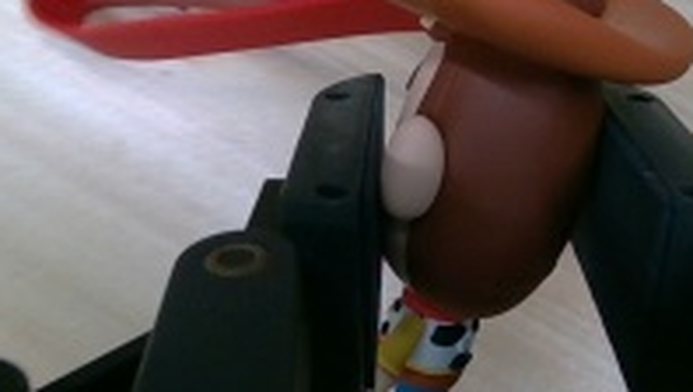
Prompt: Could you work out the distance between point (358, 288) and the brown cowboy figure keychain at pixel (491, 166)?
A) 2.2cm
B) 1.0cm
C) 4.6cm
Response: A)

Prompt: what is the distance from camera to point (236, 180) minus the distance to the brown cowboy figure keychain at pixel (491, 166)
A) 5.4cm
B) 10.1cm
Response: B)

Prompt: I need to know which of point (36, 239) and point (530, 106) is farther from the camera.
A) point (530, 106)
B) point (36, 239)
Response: B)

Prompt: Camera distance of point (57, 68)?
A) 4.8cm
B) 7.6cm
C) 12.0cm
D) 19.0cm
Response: D)

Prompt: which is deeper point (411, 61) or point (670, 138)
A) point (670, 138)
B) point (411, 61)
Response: B)

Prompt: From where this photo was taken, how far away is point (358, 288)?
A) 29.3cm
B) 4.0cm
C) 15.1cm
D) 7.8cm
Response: D)

